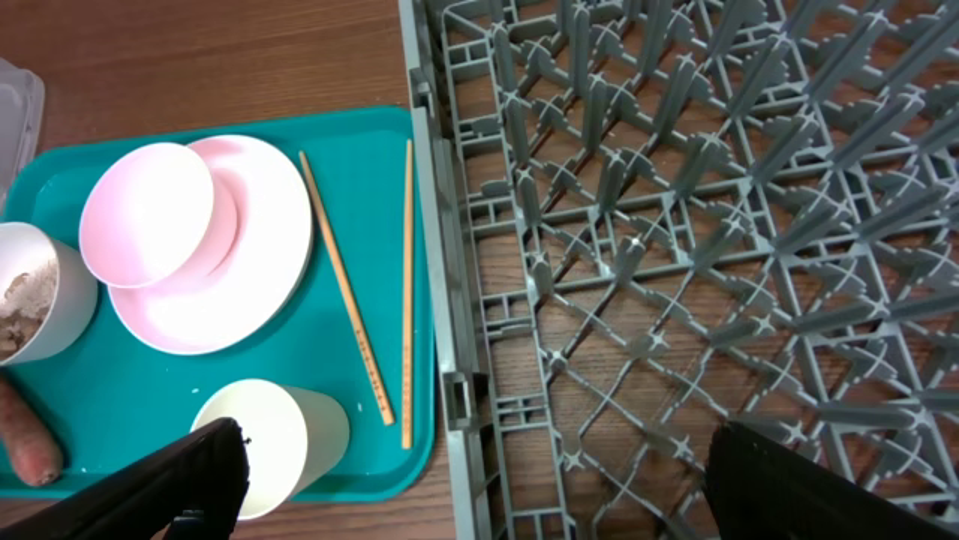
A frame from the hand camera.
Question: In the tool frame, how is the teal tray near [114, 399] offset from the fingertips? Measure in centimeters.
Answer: left 30; down 19; forward 24

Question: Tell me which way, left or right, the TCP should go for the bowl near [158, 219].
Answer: left

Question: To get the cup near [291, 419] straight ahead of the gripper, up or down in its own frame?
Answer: down

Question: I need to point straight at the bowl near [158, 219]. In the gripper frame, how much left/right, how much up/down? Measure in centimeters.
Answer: left 28; down 7

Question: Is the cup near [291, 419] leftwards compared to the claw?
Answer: Yes

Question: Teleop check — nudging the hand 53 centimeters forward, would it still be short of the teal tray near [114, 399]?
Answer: No

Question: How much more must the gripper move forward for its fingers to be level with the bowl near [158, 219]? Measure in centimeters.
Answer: 33

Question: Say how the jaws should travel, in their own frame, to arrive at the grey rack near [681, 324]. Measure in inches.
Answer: right 5; down 4; forward 8

